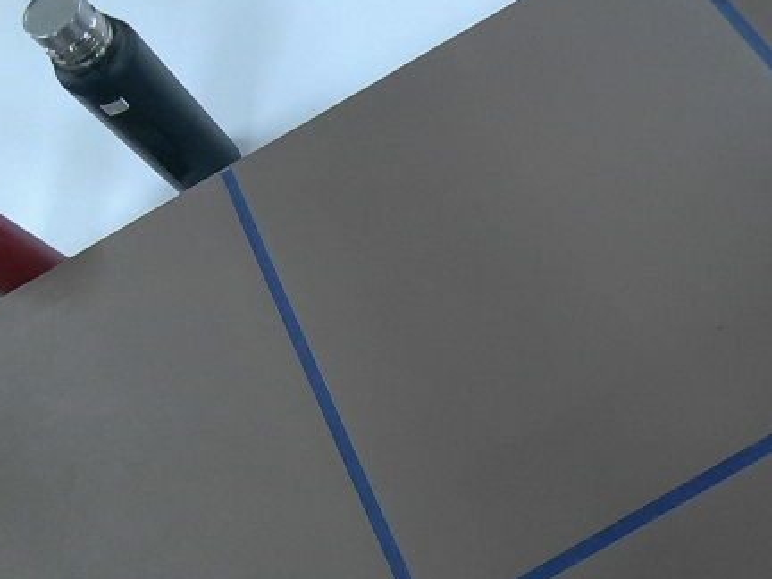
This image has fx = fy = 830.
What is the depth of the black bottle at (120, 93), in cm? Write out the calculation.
Actual size ~ 6.5 cm
Edges: (98, 116), (157, 57)
Size in the image = sqrt((157 - 98)**2 + (116 - 57)**2) = 83 px
Distance from the camera = focal length * actual size / size in the image = 830 * 6.5 / 83 = 65.0 cm
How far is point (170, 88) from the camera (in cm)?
67.1
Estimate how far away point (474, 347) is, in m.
0.578
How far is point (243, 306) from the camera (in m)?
0.628
